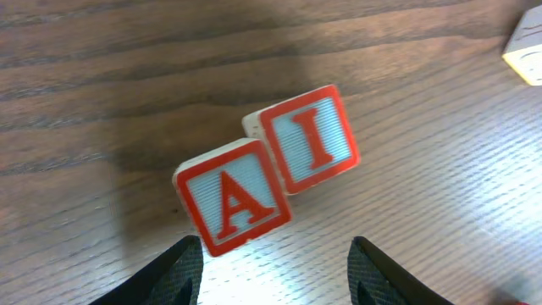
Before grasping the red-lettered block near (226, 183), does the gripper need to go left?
Yes.
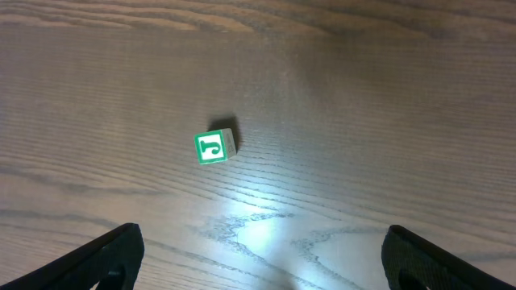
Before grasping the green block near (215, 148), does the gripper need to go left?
Yes.
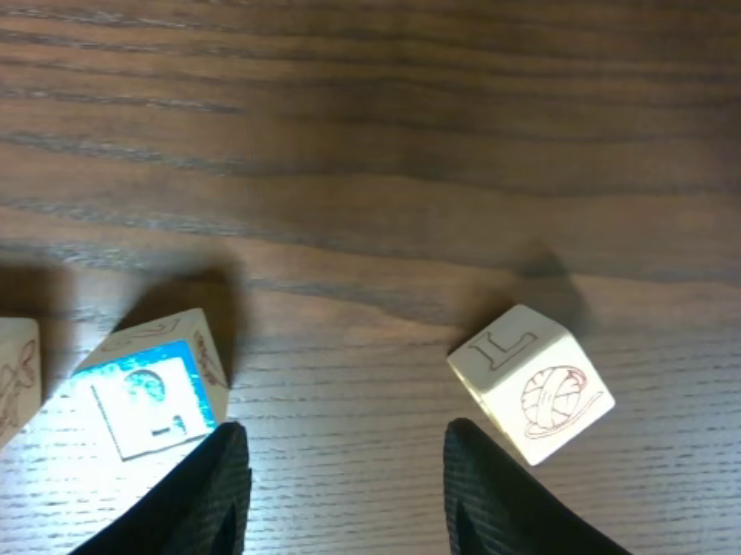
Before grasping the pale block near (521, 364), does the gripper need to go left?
No.
